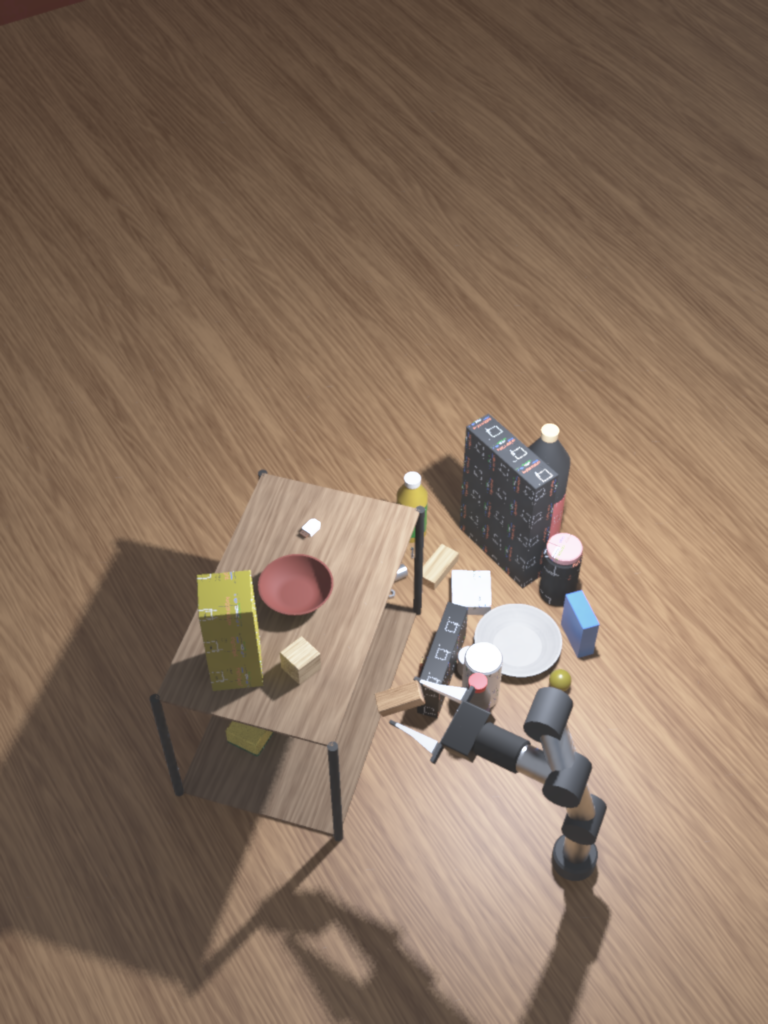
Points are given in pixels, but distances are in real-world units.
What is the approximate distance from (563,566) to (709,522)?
0.393 meters

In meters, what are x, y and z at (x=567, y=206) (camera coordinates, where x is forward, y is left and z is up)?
(3.191, -0.446, 0.742)

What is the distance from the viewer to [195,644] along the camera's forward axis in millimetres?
2030

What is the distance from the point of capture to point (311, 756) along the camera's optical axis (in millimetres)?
2236

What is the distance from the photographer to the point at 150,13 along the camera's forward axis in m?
3.755

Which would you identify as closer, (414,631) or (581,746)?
(581,746)

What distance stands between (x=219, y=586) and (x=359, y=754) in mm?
524

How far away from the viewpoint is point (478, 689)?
2155 millimetres

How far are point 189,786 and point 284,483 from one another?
0.533m

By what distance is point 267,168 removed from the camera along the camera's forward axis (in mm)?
3291

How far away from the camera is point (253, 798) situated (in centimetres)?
218.6

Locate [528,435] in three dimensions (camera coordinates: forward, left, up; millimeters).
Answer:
(2712, -298, 158)

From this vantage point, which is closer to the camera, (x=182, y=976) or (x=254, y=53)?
(x=182, y=976)

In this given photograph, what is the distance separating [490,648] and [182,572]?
63.0 cm

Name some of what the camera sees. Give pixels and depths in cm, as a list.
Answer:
- box (230, 630): 186.0 cm

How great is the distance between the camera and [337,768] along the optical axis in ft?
6.419

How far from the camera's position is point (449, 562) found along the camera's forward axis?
97.44 inches

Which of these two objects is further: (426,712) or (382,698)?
(426,712)
